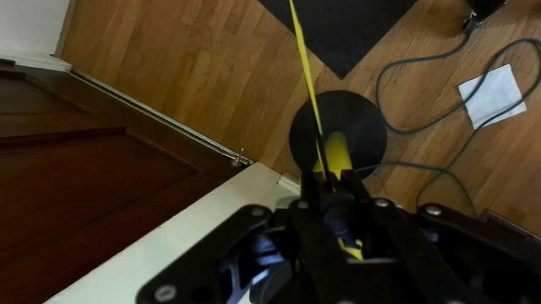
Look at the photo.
Compare the depth of the spot at (198, 151) and the spot at (129, 196). Which is farther?
The spot at (198, 151)
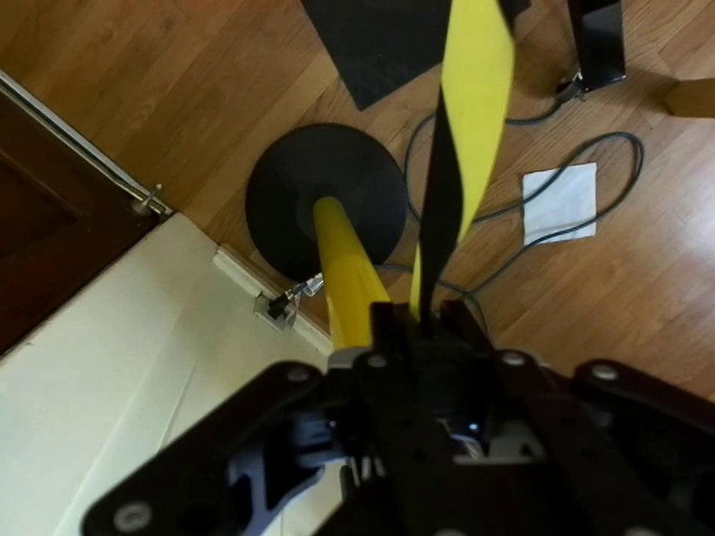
Compare the depth of the spot at (580, 228) and the spot at (587, 470). Which is farther?
The spot at (580, 228)
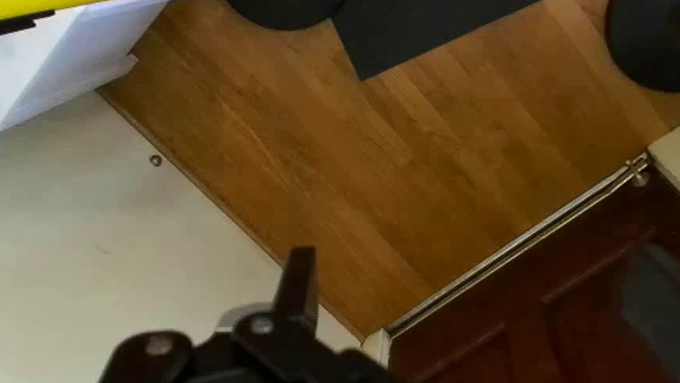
Compare the depth of the spot at (406, 89) and the spot at (105, 269). Which is farther?
The spot at (406, 89)
